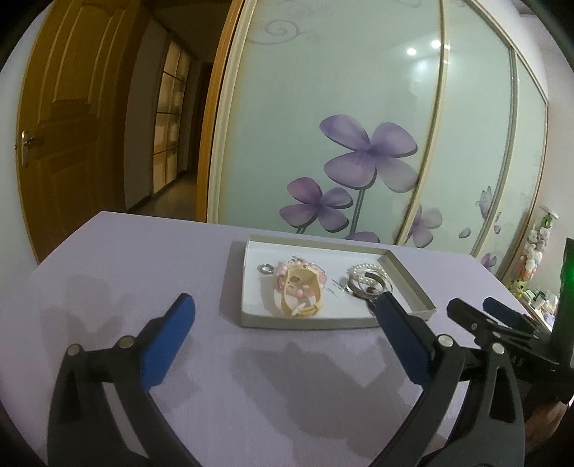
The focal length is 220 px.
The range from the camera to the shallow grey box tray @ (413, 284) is 0.34 m.
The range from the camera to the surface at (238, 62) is 0.54 m.
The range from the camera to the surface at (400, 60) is 0.56 m.
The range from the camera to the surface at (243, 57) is 0.54 m.
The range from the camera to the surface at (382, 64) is 0.57 m.
